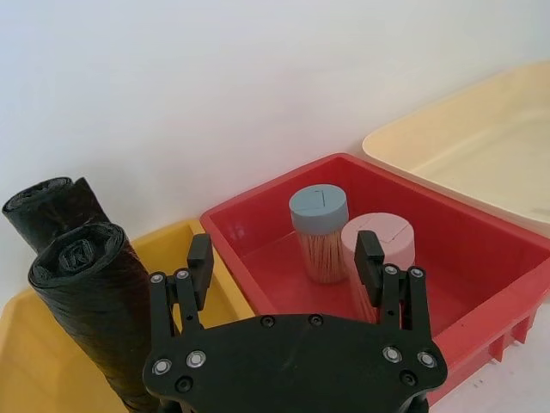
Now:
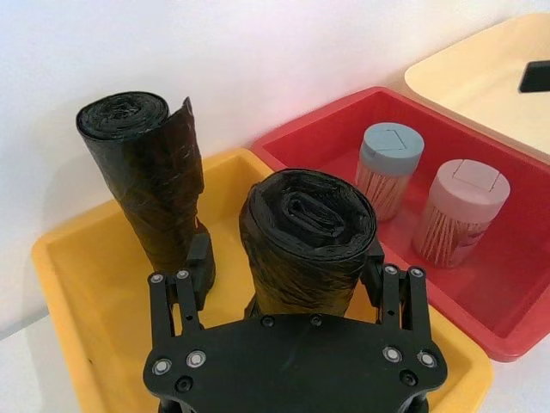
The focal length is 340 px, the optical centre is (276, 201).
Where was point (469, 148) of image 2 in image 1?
[412, 202]
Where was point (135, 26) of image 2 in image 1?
[81, 132]
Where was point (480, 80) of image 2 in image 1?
[480, 134]
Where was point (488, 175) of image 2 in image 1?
[394, 226]
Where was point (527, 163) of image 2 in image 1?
[459, 211]
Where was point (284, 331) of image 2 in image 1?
on the gripper
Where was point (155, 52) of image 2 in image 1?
[101, 148]
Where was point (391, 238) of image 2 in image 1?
[335, 301]
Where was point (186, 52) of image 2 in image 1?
[127, 145]
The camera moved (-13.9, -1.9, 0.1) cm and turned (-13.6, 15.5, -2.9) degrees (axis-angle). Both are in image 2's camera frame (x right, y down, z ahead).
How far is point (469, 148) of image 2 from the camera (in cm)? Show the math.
Match in image 1: (412, 202)
Lens distortion: small
Without the rotation = (412, 202) rotated by (13.6, -15.5, 2.9) degrees = (317, 126)
Shift in x = 317 − 469 = -152 px
Pixels from centre = 317 − 276 = 41 px
Depth = (focal length × move right − pixels from centre × move ahead) / shift = (340 × (-13.9) − 41 × 0.1) / (-152) = (-4726 − 4.1) / (-152) = -4730.1 / (-152) = 31.1 cm
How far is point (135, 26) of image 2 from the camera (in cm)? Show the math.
Match in image 1: (81, 132)
Lens distortion: small
Without the rotation = (81, 132) rotated by (13.6, -15.5, 2.9) degrees = (-91, -5)
Shift in x = -91 − 135 = -226 px
Pixels from centre = -91 − 276 = -367 px
Depth = (focal length × move right − pixels from centre × move ahead) / shift = (340 × (-13.9) − (-367) × 0.1) / (-226) = (-4726 − (-36.7)) / (-226) = -4689.3 / (-226) = 20.7 cm
